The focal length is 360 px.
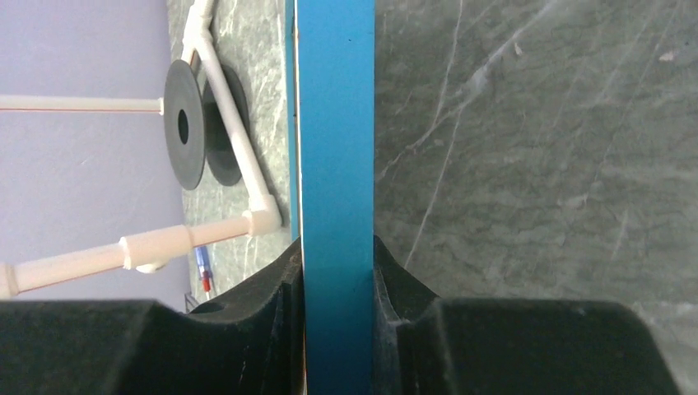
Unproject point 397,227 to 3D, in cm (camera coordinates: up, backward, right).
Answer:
(-2.9, -32.5, 3.9)

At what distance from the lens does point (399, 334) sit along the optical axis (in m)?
0.044

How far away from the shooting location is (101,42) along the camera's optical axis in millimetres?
712

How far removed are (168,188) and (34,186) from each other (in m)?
0.235

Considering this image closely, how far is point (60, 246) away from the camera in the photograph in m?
0.707

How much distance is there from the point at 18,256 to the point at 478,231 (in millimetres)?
836

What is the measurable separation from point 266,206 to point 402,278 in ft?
1.265

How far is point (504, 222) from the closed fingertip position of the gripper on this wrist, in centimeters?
14.9

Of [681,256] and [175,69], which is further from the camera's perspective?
[175,69]

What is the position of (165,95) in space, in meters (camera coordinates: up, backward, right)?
(0.168, -0.597, -0.319)

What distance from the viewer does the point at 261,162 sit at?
510 mm

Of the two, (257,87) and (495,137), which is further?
(257,87)

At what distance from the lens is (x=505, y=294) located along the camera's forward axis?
255 millimetres

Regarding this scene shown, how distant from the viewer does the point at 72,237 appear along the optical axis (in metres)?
0.718

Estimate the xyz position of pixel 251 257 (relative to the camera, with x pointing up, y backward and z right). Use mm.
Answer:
(-100, -575, -168)

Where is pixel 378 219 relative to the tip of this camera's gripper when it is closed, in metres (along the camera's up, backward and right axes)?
(-0.004, -0.195, 0.028)

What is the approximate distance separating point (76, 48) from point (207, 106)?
1.248 ft

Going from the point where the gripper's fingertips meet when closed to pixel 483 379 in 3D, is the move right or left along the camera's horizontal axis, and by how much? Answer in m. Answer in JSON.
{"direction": "right", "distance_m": 0.016}

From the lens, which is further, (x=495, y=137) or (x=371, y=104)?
(x=495, y=137)

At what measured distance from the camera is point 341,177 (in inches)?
3.73

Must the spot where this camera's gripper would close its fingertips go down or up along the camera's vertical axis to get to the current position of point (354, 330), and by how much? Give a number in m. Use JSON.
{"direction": "down", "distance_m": 0.019}

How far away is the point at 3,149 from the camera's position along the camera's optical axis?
63.7cm

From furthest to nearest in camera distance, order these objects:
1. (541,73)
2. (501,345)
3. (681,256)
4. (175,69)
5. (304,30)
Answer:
(175,69) → (541,73) → (681,256) → (304,30) → (501,345)

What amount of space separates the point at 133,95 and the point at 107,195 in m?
0.221

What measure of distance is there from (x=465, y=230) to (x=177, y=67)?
493 millimetres

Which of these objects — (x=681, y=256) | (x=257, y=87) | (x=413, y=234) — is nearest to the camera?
(x=681, y=256)

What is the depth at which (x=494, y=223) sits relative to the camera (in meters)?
0.255
